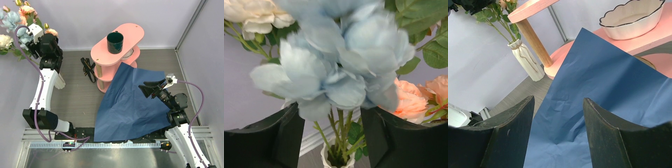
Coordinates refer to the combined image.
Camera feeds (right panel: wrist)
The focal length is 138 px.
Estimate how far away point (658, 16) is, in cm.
28.7
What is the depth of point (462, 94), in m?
0.73
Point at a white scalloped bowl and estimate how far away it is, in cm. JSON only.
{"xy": [631, 17], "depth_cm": 37.4}
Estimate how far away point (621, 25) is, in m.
0.29
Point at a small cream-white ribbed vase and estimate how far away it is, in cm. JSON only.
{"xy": [526, 61], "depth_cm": 68.4}
